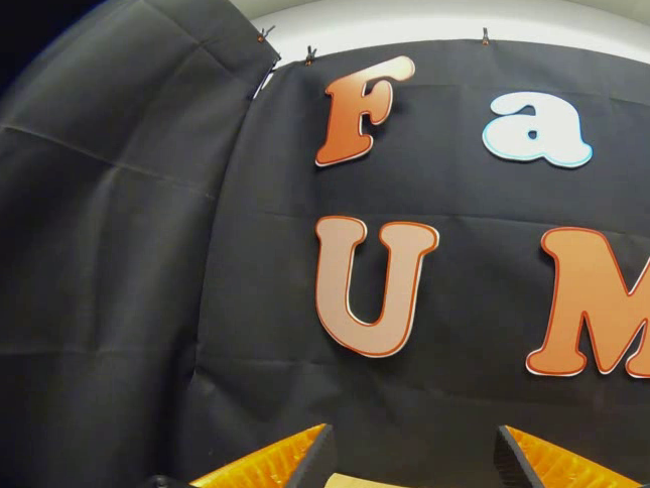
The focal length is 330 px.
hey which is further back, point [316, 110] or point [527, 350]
Point [316, 110]

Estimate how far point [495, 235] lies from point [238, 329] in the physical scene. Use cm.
55.9 centimetres

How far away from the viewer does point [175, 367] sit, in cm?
60.9 centimetres

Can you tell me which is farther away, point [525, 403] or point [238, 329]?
Point [238, 329]

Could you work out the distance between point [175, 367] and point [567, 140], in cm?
98.4 centimetres

